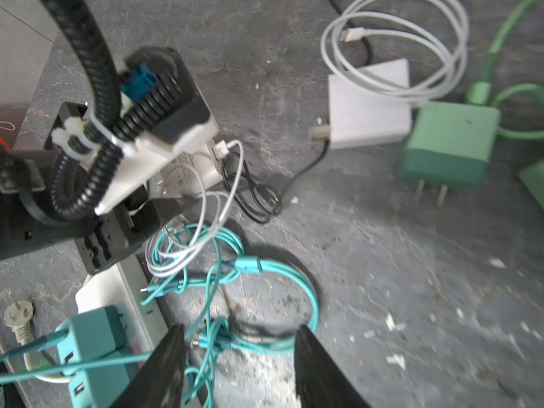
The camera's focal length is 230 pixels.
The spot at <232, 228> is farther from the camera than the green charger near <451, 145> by 0.063 m.
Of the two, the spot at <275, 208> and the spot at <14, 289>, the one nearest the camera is the spot at <275, 208>.
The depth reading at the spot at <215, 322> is 0.196 m.
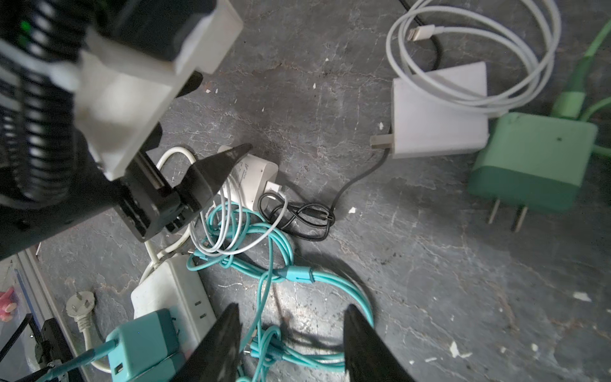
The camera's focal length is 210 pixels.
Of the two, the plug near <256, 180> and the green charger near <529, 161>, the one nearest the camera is the green charger.
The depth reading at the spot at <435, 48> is 0.163 m.
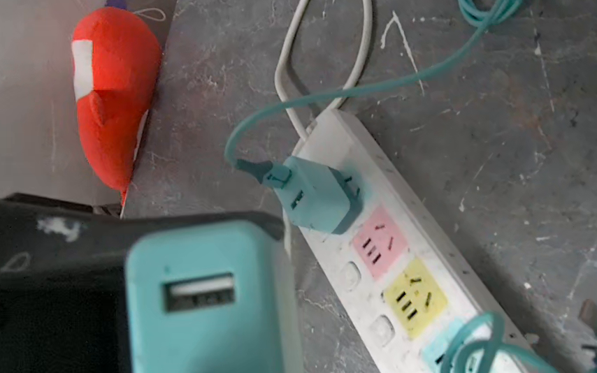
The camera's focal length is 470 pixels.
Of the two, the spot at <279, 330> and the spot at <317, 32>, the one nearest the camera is the spot at <279, 330>.
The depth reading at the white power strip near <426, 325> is 0.259 m.
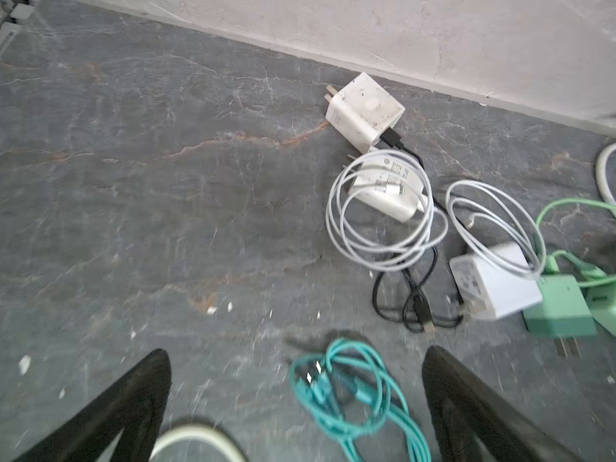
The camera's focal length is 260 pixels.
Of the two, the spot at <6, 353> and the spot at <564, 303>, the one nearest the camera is the spot at <6, 353>.
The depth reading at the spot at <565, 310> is 0.223 m.
